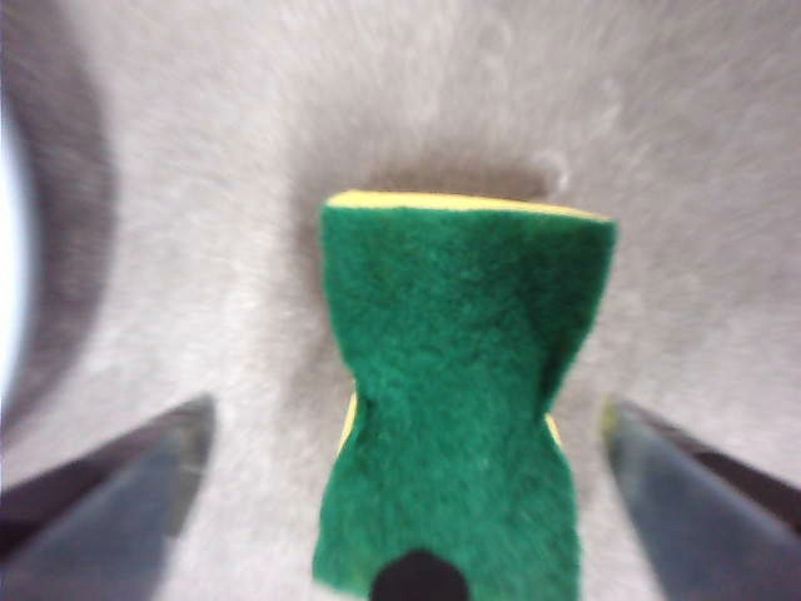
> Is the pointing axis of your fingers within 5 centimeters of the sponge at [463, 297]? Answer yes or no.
yes
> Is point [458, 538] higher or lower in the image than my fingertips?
lower
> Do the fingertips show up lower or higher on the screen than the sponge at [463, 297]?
lower
